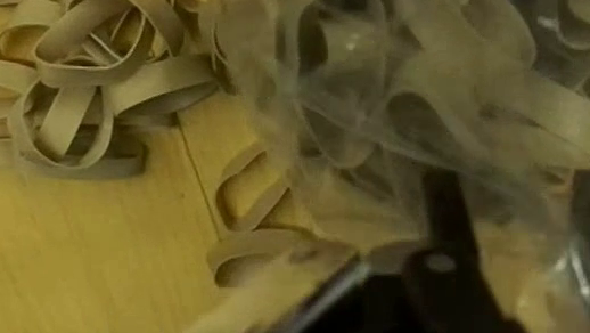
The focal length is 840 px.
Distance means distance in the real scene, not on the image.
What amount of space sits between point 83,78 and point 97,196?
0.089 m

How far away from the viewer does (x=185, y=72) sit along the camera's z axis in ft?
1.149

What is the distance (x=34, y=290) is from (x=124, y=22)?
0.164 m

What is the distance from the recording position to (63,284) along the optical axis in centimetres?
43.5

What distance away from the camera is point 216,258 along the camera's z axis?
40.6cm

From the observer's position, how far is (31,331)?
451 mm

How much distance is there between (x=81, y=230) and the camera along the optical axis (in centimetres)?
41.8

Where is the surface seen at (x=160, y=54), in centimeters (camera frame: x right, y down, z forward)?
(-5.5, -4.6, 34.8)

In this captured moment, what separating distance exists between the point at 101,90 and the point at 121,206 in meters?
0.082

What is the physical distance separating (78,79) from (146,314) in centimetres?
15.4

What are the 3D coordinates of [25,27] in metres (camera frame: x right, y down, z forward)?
(-0.112, -0.058, 0.363)

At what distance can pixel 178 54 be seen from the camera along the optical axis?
349 mm

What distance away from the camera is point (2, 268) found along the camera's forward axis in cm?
43.1

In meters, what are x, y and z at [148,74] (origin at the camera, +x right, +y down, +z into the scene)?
(-0.058, -0.037, 0.344)

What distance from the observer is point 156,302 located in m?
0.438

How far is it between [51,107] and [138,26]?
0.048 metres

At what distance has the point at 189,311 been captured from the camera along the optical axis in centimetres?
43.9
